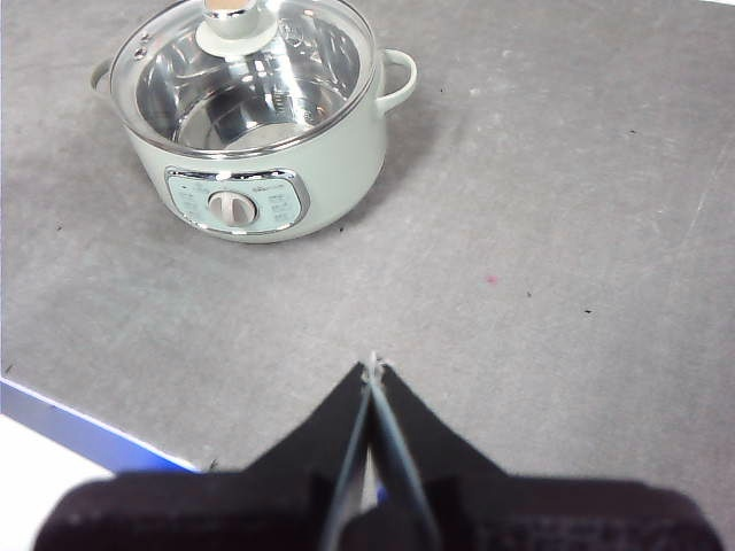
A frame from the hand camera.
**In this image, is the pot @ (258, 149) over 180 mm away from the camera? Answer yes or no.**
yes

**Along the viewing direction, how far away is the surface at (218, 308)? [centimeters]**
approximately 49.0 cm

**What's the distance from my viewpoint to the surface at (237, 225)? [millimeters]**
approximately 468 mm

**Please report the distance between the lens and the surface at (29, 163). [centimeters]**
approximately 59.8 cm

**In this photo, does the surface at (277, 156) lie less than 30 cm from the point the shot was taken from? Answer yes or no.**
no

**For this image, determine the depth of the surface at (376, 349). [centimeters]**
approximately 46.1 cm

